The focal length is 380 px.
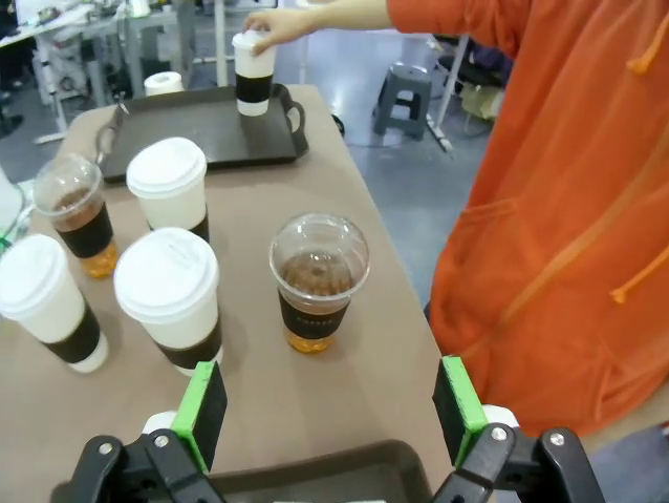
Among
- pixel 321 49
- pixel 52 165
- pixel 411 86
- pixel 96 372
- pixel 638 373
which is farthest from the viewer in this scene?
pixel 321 49

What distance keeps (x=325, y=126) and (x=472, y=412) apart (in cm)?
71.4

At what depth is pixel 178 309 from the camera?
268mm

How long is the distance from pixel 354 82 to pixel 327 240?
286.7cm

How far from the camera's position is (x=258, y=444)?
35.2 centimetres

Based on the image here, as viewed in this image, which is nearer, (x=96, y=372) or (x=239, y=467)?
(x=239, y=467)

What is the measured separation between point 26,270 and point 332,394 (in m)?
0.339

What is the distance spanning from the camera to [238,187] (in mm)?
601

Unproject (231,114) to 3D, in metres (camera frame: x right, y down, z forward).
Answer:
(-0.214, -0.283, 0.736)

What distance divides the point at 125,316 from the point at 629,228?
22.28 inches

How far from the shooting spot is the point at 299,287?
31.3 centimetres

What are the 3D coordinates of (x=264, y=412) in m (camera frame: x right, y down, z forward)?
(-0.075, 0.171, 0.377)

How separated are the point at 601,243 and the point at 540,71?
212 millimetres

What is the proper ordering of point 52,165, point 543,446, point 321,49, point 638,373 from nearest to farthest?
point 543,446
point 638,373
point 52,165
point 321,49

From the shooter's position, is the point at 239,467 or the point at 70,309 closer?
the point at 70,309

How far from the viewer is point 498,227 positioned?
448 millimetres

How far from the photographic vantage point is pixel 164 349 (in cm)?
32.7

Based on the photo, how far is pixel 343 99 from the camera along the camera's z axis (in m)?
2.610

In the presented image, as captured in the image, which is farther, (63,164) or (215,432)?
(63,164)

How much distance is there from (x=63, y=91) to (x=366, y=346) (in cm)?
318.4

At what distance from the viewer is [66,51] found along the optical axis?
207.2 centimetres

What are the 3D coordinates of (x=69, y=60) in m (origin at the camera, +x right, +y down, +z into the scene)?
(-2.018, -1.474, 2.133)

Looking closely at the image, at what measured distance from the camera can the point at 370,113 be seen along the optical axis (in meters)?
2.520
